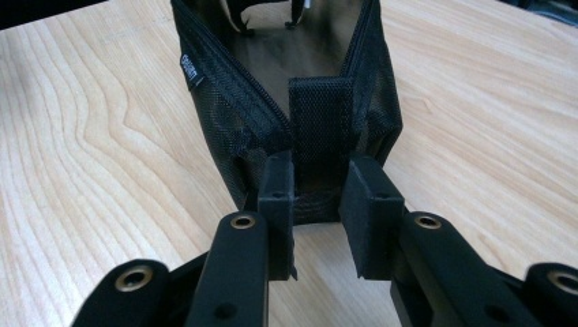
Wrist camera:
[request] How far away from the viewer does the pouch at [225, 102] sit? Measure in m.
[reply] 0.092 metres
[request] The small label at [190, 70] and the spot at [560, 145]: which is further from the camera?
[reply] The spot at [560, 145]
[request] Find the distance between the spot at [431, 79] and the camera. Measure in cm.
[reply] 21.9 centimetres
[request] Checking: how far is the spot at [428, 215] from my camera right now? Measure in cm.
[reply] 7.3 centimetres
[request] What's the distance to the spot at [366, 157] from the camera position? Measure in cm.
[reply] 9.1 centimetres
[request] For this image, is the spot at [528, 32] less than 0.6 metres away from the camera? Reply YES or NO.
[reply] YES
